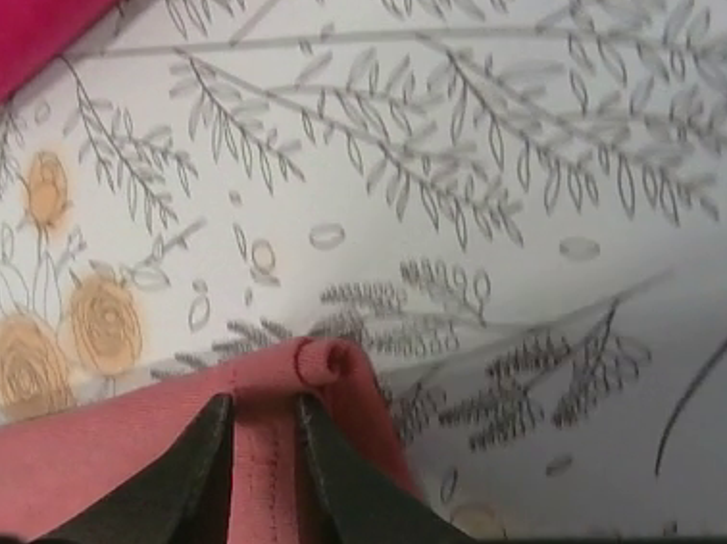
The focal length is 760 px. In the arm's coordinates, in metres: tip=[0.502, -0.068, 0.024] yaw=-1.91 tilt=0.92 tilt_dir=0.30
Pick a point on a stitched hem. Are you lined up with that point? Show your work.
Stitched hem: pixel (308, 373)
Spot straight below the gripper: (278, 405)
Offset right in the picture ≈ 0.010 m
Offset up in the picture ≈ 0.009 m
Picture right, in the arm's axes = (cos(yaw), sin(yaw)) = (cos(-1.91), sin(-1.91)) = (-0.333, -0.943)
Picture up, in the arm's axes = (-sin(yaw), cos(yaw)) = (0.943, -0.333)
Move = offset right · picture right + offset up · picture up = 0.010 · (-0.333, -0.943) + 0.009 · (0.943, -0.333) = (0.005, -0.012) m
Goal = tip + move = (0.502, -0.068) + (0.005, -0.012) = (0.507, -0.080) m
Distance to move = √(0.005² + (-0.012)²) = 0.013 m
Lined up (within 0.02 m)? 0.013 < 0.02, so yes
